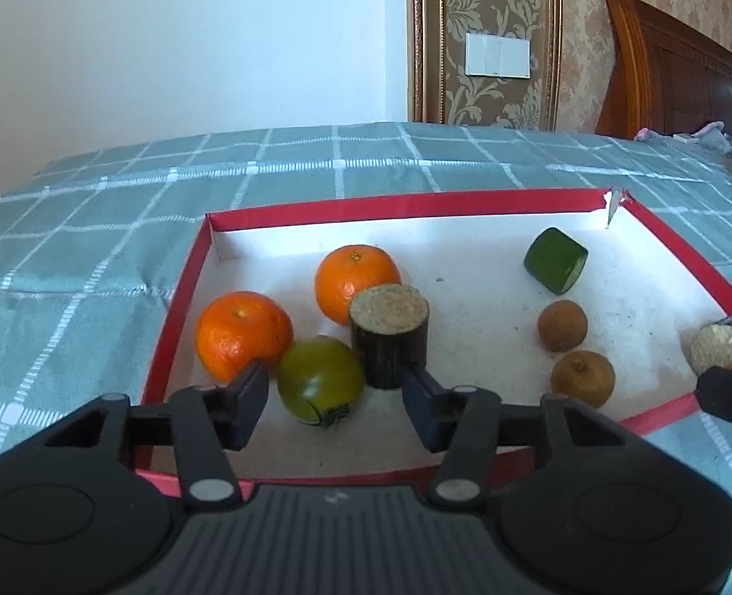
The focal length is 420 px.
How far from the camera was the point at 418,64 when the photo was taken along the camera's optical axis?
69.8 centimetres

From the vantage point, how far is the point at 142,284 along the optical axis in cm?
24.7

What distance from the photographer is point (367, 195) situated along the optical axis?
0.36 meters

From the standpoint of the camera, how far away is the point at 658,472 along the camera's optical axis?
5.8 cm

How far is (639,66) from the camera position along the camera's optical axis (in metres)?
0.81

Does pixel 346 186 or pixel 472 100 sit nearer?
pixel 346 186

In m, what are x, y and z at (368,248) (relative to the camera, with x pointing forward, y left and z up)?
(0.211, -0.001, 0.025)

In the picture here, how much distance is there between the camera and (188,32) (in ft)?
1.97

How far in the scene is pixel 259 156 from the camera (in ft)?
1.49

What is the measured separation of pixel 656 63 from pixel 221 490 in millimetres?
1344

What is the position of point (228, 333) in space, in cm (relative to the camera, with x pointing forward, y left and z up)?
(16.8, 5.7, -1.5)

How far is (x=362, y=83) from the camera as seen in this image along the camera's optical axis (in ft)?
2.54

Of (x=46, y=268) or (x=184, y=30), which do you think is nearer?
(x=46, y=268)

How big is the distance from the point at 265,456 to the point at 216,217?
0.535ft

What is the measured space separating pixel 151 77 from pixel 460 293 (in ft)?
2.33

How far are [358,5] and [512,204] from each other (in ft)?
2.12

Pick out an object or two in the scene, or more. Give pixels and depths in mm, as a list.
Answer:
- dark cut cylinder [390,335]: 164 mm
- green citrus fruit [320,380]: 154 mm
- red-rimmed white tray [673,255]: 242 mm

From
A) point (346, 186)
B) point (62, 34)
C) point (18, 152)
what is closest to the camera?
point (346, 186)
